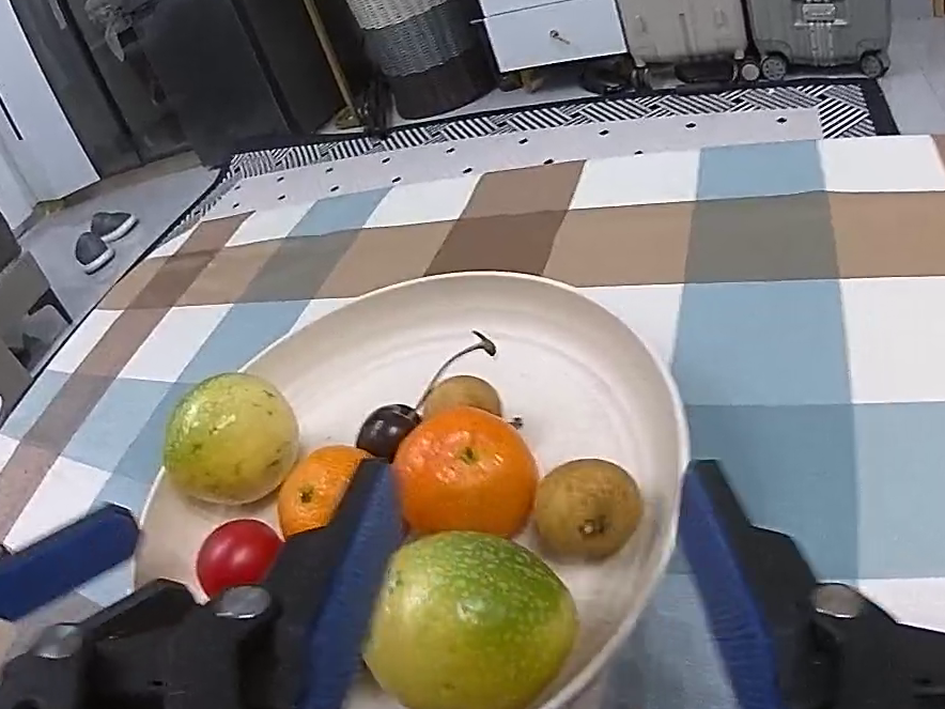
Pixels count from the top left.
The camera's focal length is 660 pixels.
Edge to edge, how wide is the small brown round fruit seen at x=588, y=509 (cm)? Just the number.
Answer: 3.0
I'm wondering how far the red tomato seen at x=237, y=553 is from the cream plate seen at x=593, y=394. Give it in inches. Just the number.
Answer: 5.2
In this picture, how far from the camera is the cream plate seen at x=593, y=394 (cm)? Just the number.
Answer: 22.5
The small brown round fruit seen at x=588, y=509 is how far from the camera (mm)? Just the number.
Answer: 170
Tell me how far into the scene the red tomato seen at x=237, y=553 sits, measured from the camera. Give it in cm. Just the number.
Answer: 18.3
